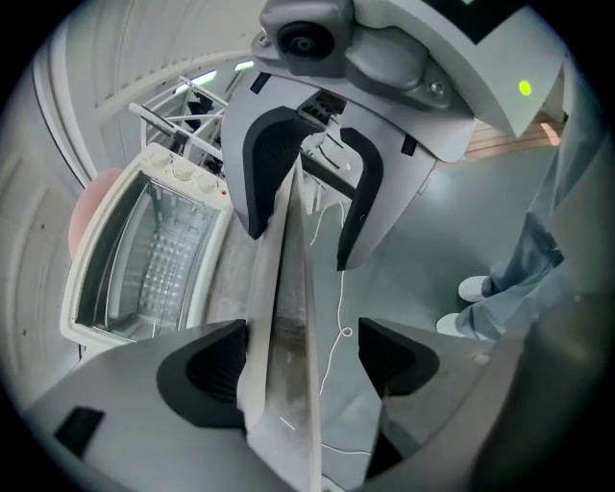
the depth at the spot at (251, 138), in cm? 8.8 cm
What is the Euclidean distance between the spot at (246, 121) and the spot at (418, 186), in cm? 13.0 cm
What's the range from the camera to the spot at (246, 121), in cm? 7.9 cm
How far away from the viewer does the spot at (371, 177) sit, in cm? 9.3 cm
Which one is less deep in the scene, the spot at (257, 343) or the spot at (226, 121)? The spot at (257, 343)
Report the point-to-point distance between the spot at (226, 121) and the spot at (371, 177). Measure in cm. 11.8 cm
